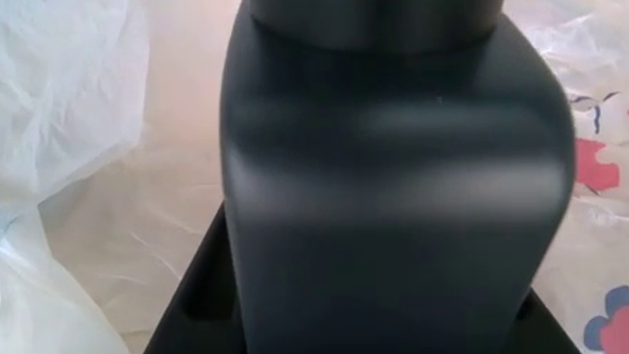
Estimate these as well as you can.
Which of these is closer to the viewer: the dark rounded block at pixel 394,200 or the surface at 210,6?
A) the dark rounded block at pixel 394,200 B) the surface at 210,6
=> A)
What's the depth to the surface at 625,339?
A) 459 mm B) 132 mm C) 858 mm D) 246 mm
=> B)
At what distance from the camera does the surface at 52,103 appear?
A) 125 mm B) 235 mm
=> A)
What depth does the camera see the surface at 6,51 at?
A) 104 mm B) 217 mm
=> A)
